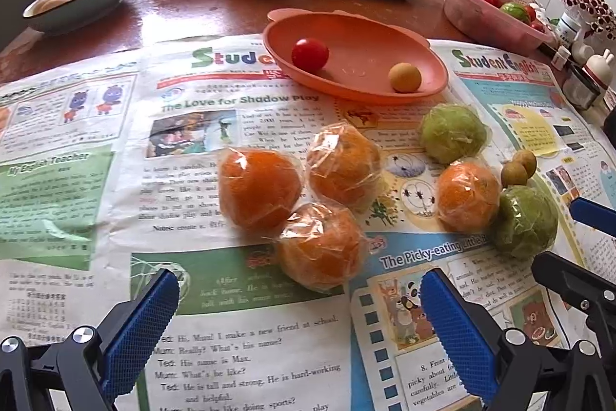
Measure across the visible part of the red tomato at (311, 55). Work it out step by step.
True size ≈ 2.8 cm
Endpoints: (293, 46), (326, 63)
Size in the image = √((326 − 293)² + (63 − 46)²) = 37 px
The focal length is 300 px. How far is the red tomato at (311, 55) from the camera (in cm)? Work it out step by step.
Distance = focal length × true size / size in the image = 300 × 2.8 / 37 = 22.7 cm
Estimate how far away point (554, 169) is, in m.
0.212
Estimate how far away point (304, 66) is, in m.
0.221
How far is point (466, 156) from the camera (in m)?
0.172
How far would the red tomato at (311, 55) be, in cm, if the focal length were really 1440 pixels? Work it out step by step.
Distance = focal length × true size / size in the image = 1440 × 2.8 / 37 = 109.0 cm
